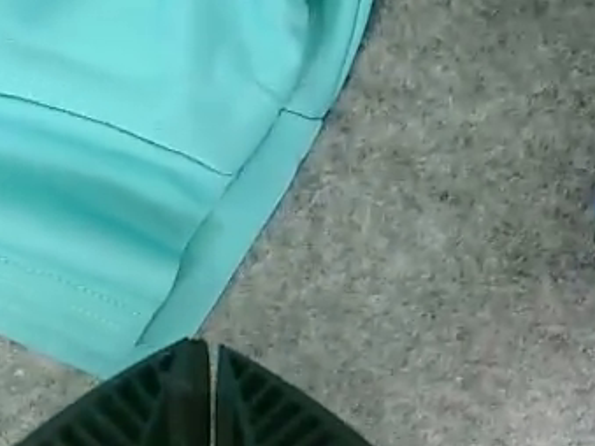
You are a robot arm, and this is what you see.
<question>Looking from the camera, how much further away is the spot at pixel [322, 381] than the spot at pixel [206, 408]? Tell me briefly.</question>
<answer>Just about 122 mm.</answer>
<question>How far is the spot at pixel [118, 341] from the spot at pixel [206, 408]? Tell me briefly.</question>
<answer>~121 mm</answer>
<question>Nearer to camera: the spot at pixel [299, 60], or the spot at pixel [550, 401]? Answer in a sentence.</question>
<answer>Pretty sure it's the spot at pixel [299, 60].</answer>
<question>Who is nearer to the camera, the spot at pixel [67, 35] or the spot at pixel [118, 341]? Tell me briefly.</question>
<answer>Closer: the spot at pixel [67, 35]</answer>
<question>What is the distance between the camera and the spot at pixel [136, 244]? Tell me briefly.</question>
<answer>Maybe 228 mm.</answer>
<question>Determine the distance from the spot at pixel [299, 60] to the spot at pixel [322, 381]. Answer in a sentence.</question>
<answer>That's roughly 99 mm.</answer>
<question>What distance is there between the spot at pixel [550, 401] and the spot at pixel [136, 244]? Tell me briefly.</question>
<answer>Roughly 139 mm in a straight line.</answer>
